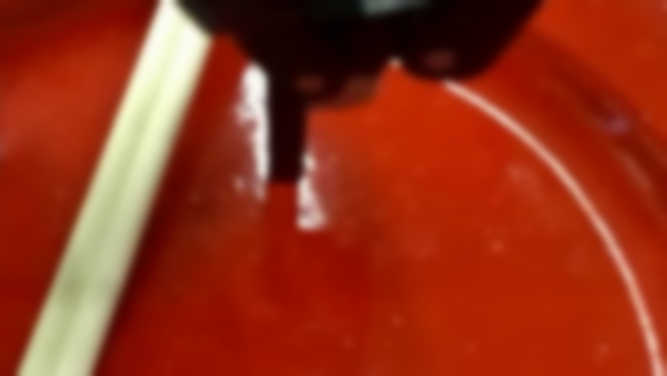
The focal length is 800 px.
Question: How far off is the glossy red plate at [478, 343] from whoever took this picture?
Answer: 15.3 centimeters

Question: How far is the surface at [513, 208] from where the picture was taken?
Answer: 16.6 centimeters

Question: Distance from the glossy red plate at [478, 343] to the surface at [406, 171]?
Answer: 3.8 centimeters

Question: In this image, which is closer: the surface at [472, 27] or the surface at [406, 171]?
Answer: The surface at [472, 27]

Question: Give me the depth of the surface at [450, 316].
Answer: 15.5 centimeters

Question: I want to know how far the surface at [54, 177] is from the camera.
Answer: 16.2 centimeters

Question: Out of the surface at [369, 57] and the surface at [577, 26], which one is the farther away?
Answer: The surface at [577, 26]

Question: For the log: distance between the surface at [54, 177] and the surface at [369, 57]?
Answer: 7.6 centimeters

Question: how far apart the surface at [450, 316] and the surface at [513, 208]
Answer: 2.7 centimeters

